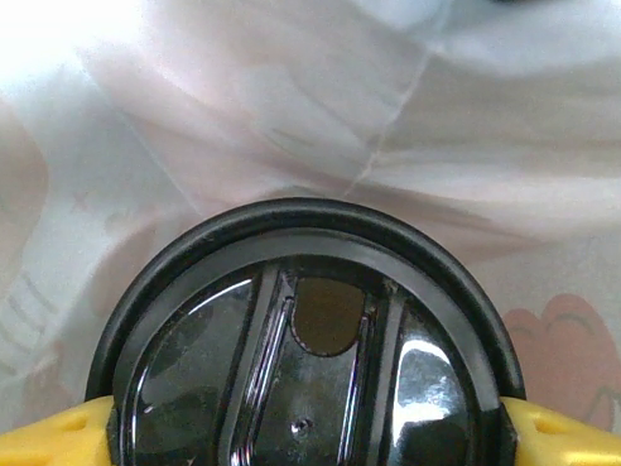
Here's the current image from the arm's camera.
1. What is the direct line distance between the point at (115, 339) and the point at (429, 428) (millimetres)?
approximately 58 millimeters
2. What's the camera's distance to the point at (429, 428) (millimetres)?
approximately 85 millimeters
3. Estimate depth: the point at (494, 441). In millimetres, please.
approximately 85 millimeters
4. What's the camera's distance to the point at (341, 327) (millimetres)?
approximately 90 millimeters
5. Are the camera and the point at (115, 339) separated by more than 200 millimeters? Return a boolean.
false
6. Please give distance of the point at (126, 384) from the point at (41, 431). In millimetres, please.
approximately 15 millimeters
